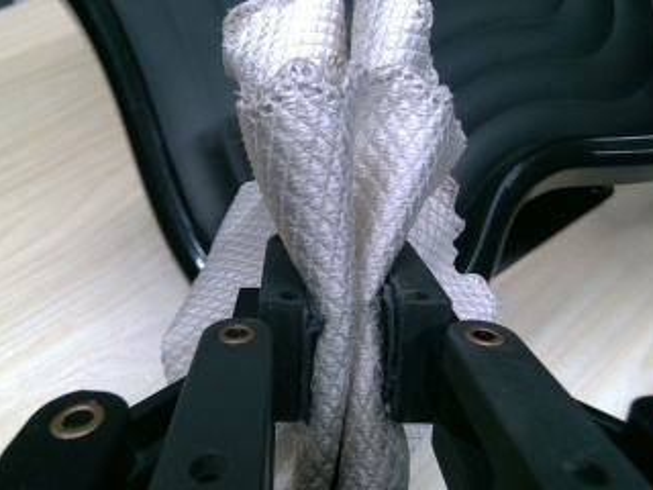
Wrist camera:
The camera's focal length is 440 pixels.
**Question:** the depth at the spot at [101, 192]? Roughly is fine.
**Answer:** 30 centimeters

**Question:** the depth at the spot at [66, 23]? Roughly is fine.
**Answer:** 38 centimeters

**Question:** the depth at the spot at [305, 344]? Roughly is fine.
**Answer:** 8 centimeters

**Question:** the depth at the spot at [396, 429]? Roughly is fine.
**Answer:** 9 centimeters

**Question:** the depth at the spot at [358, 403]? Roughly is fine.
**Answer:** 9 centimeters

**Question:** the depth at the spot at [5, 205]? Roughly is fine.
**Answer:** 29 centimeters

